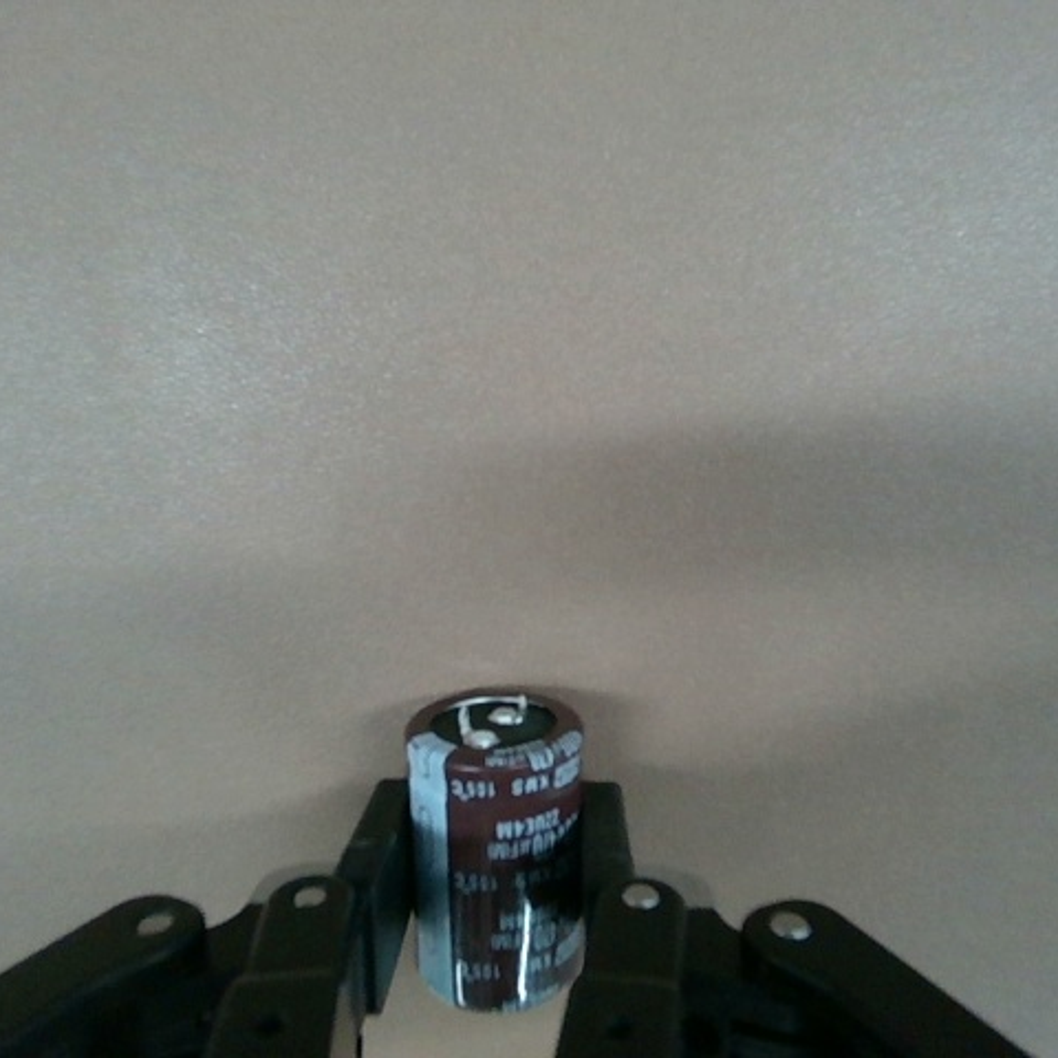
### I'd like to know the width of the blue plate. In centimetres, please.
can't see any blue plate

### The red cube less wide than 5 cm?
no red cube visible

